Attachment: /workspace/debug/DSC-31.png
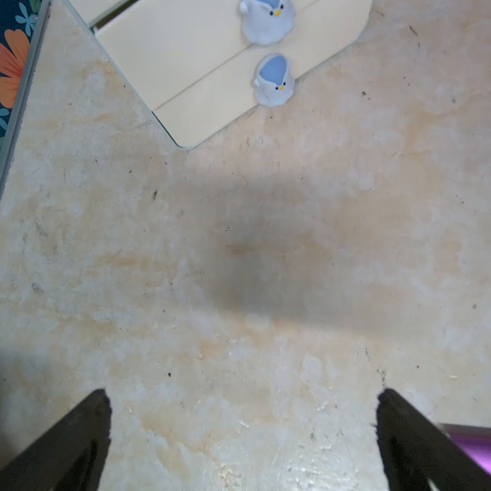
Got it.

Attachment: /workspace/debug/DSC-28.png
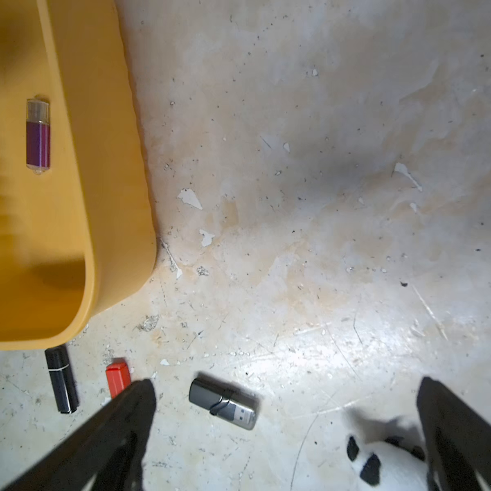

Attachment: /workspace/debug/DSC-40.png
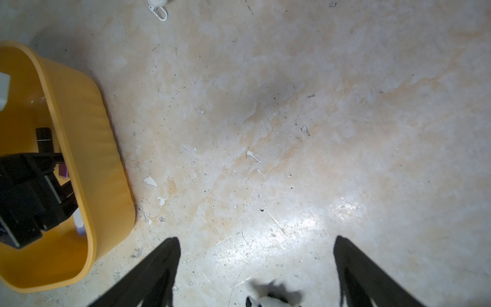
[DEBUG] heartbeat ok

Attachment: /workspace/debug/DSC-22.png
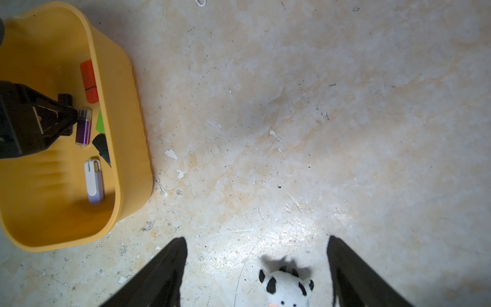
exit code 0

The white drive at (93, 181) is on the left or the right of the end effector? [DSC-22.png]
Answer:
Left
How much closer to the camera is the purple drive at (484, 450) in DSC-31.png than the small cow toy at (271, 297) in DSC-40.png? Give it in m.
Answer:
0.048 m
